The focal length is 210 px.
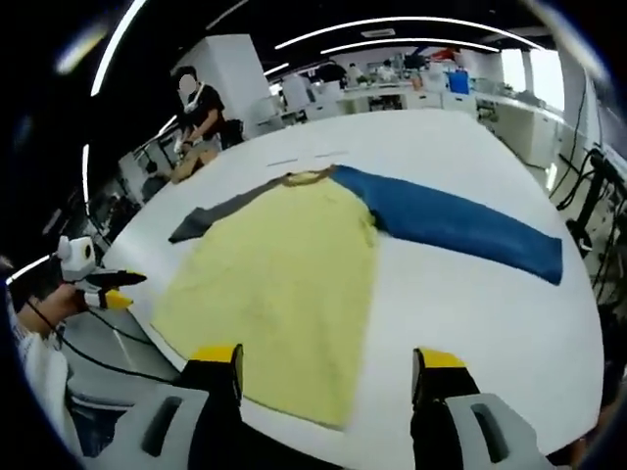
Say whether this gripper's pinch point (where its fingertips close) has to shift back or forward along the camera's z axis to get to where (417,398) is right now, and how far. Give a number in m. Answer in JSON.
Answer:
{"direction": "back", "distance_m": 0.062}

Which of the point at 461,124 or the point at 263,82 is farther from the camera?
the point at 263,82

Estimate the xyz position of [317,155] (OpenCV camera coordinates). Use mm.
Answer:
(-17, -276, 549)

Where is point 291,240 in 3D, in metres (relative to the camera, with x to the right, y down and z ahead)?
(-0.048, -0.017, 0.304)

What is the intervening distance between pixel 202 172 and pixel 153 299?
958 millimetres

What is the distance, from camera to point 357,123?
740mm

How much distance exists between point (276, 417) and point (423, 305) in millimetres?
175

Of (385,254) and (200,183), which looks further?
(200,183)

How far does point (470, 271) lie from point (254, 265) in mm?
281

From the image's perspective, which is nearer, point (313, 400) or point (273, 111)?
point (313, 400)

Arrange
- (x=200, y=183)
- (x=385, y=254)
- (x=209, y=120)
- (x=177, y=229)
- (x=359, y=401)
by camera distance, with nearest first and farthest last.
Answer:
(x=359, y=401) → (x=385, y=254) → (x=177, y=229) → (x=200, y=183) → (x=209, y=120)

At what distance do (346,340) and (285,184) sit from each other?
37.4 centimetres

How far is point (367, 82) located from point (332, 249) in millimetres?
5560

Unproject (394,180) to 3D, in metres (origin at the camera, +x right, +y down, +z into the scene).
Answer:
(0.127, -0.129, 0.346)

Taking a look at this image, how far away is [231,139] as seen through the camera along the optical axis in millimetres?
1422

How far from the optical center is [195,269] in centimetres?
32.9

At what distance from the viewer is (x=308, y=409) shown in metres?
0.141

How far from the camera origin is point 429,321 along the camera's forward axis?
16.8 cm

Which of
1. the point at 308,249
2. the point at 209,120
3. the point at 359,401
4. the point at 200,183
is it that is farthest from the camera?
the point at 209,120

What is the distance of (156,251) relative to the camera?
46.4cm

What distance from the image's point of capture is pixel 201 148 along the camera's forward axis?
1.118m

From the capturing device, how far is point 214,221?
1.415 feet

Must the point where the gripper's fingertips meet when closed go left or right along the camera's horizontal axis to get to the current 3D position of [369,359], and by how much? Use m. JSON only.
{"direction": "right", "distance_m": 0.029}

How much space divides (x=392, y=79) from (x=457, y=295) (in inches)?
233.22

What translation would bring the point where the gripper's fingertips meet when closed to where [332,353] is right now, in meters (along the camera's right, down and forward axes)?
(-0.003, 0.038, 0.046)

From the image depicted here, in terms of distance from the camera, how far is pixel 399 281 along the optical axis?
20.9 centimetres

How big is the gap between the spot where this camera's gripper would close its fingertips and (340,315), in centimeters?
7.3
